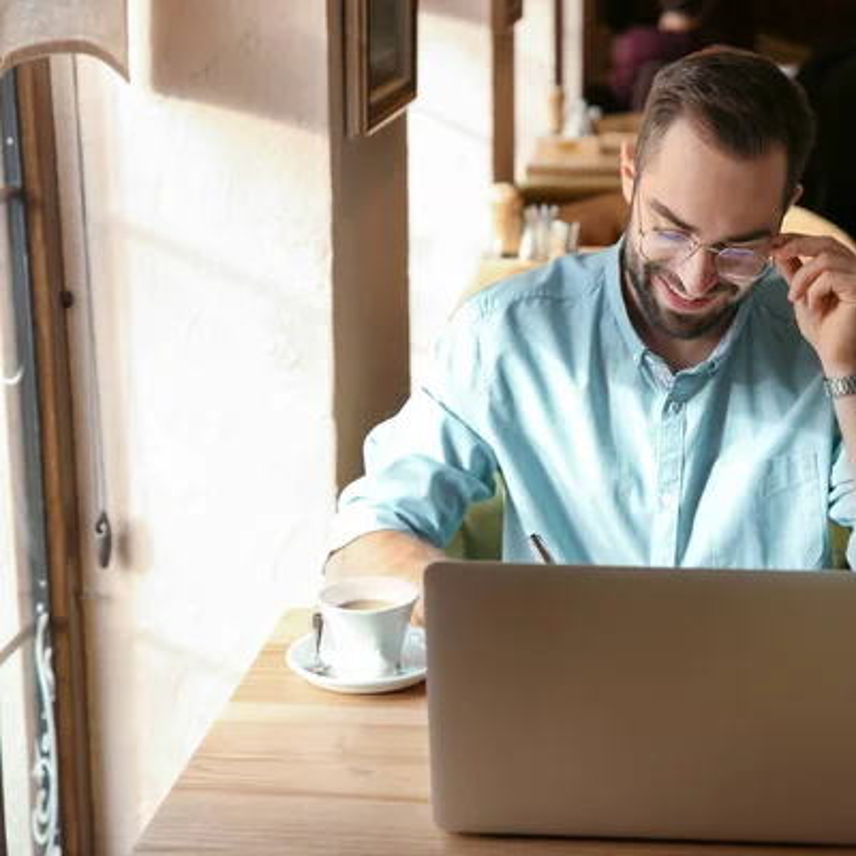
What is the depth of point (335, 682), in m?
1.625
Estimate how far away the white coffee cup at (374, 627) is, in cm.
162.4
